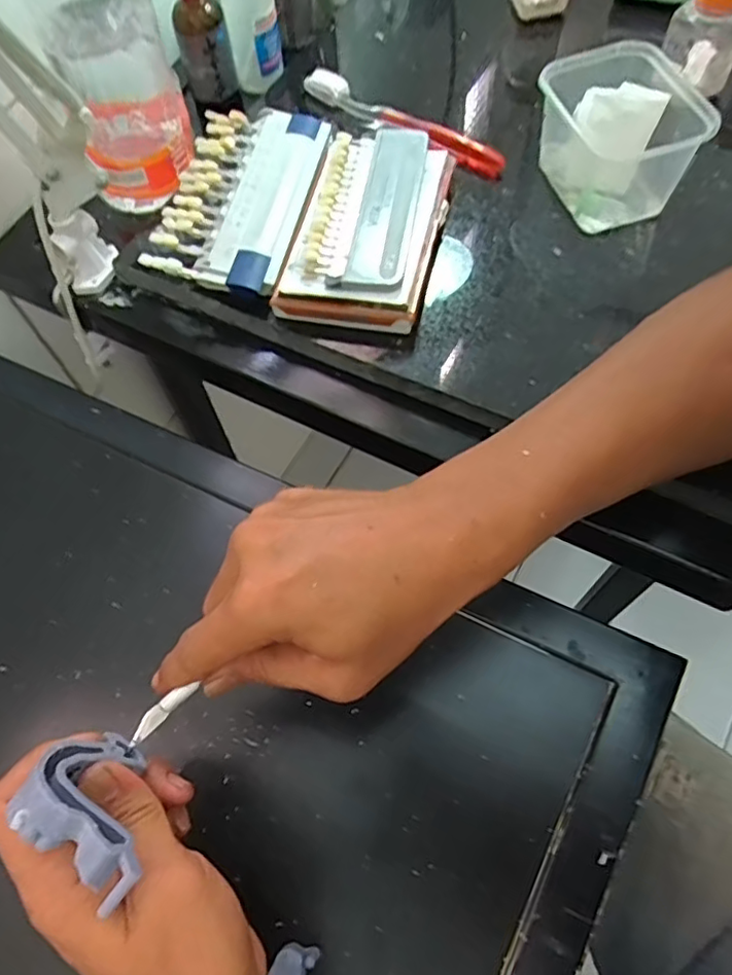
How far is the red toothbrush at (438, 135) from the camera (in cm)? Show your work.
Opposite edges: (305, 78), (503, 171)
True size parallel to the image plane ≈ 16.9 cm
Apparent size = √((503 − 305)² + (171 − 78)²) = 219 px
Focal length ≈ 610 px
Depth = focal length × true size / apparent size = 610 × 16.9 / 219 = 47.1 cm
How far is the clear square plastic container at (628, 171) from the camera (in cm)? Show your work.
Opposite edges: (628, 40), (628, 226)
True size parallel to the image plane ≈ 12.4 cm
Apparent size = 226 − 40 = 186 px
Depth = focal length × true size / apparent size = 610 × 12.4 / 186 = 40.7 cm
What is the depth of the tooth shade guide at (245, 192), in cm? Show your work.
Opposite edges: (273, 109), (201, 288)
True size parallel to the image plane ≈ 14.1 cm
Apparent size = √((273 − 201)² + (288 − 109)²) = 193 px
Depth = focal length × true size / apparent size = 610 × 14.1 / 193 = 44.6 cm
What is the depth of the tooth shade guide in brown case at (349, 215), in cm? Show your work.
Opposite edges: (396, 127), (342, 330)
True size parallel to the image plane ≈ 14.3 cm
Apparent size = √((396 − 342)² + (330 − 127)²) = 210 px
Depth = focal length × true size / apparent size = 610 × 14.3 / 210 = 41.5 cm
